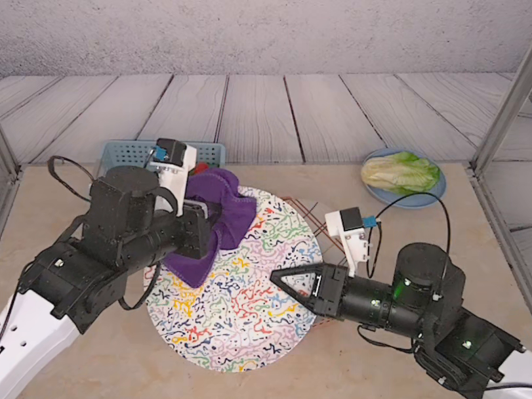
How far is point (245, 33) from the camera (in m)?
1.008
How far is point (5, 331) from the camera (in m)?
0.451
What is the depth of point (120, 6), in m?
0.970
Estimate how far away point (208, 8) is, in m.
0.972
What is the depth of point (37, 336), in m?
0.450
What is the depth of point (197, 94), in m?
1.119
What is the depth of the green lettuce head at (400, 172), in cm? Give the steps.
Physical size ≈ 17.6 cm
Endpoints: (362, 162), (437, 181)
Size in pixels = √((437 − 362)² + (181 − 162)²) = 77 px
Focal length ≈ 500 px
Distance = focal length × physical size ÷ size in pixels = 500 × 17.6 ÷ 77 = 114.3 cm
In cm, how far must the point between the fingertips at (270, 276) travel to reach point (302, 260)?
4.8
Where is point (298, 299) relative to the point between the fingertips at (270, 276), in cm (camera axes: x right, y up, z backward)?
3.2, -2.4, 3.5
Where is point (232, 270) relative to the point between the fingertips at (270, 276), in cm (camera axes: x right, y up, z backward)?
-5.1, 0.5, -1.9
